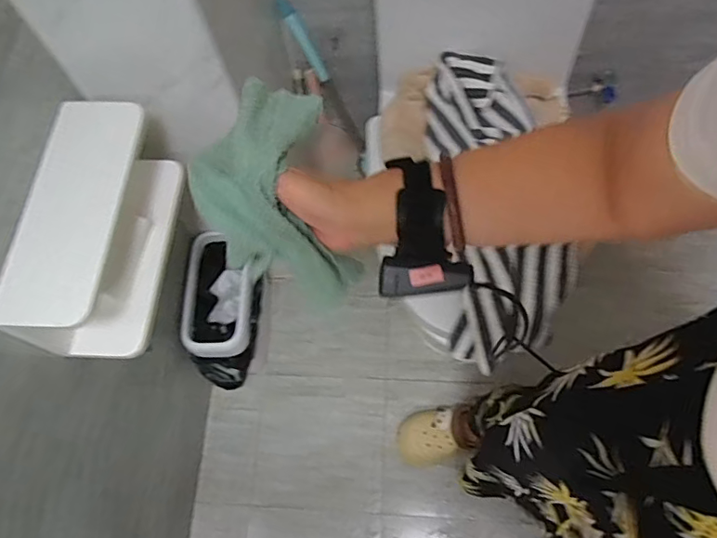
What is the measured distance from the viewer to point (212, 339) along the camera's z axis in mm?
1086

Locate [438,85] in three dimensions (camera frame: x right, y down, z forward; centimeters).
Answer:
(15.0, -34.1, 98.0)

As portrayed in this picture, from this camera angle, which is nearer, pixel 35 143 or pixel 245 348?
pixel 35 143

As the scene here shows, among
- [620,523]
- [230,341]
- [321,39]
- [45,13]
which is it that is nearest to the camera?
[620,523]

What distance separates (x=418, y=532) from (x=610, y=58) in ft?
3.85

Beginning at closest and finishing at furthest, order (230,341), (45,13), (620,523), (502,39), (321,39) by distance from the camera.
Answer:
1. (620,523)
2. (45,13)
3. (502,39)
4. (230,341)
5. (321,39)

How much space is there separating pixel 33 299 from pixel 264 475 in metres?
0.78

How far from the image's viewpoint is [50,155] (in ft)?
2.25

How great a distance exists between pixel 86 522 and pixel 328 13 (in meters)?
1.07

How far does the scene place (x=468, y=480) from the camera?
3.285 ft

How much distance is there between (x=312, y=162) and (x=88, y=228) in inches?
31.95

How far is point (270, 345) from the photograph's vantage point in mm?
1362

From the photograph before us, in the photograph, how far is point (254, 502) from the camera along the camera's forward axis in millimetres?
1234

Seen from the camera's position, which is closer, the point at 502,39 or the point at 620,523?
the point at 620,523

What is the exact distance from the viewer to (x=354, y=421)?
1290 millimetres

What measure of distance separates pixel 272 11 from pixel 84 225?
68.9 cm

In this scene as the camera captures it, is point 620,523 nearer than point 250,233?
No

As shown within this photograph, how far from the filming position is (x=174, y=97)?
775mm

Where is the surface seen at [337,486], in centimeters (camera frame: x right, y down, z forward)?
(-4.9, 50.9, 123.3)

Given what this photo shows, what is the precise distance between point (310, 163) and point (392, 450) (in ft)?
2.54

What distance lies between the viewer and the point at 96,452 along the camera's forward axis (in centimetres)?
84.9

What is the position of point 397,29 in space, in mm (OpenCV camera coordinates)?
(75, -454, 998)

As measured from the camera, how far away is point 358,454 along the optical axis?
1.26 m
